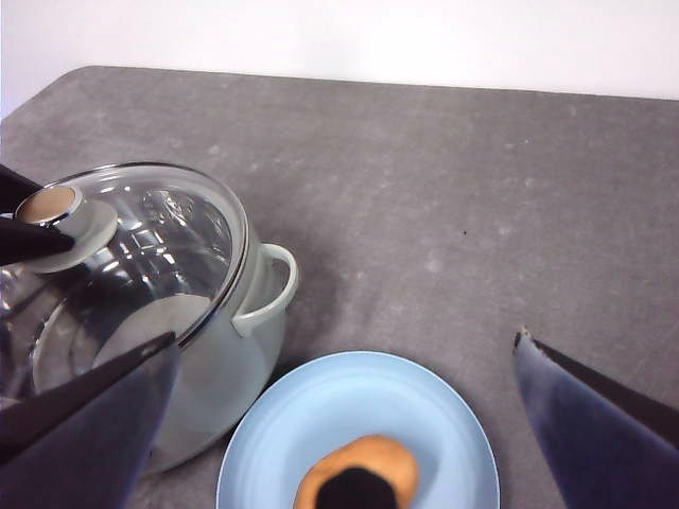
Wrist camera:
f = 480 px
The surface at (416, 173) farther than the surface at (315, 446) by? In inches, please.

~8.2 inches

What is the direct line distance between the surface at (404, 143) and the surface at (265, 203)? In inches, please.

~7.8 inches

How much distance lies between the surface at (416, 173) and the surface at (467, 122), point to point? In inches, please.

~4.8 inches

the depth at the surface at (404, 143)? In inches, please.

~24.8 inches

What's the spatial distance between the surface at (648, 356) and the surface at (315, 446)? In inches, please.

~11.2 inches

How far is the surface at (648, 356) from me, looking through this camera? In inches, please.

~15.7 inches

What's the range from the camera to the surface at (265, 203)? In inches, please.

~23.1 inches

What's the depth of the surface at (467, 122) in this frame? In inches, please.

~25.3 inches

